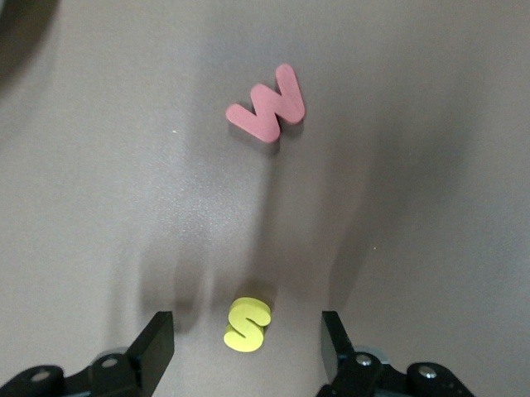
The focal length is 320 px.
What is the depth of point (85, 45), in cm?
14.8
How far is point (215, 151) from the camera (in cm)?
15.3
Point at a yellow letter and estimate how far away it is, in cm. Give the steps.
Location: (249, 314)
Edges: (238, 351), (255, 300)
Apparent size = √((255 - 238)² + (351 - 300)²) = 54 px
Actual size ≈ 2.7 cm
Distance = focal length · actual size / apparent size = 320 · 2.7 / 54 = 16.0 cm
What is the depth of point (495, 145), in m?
0.15
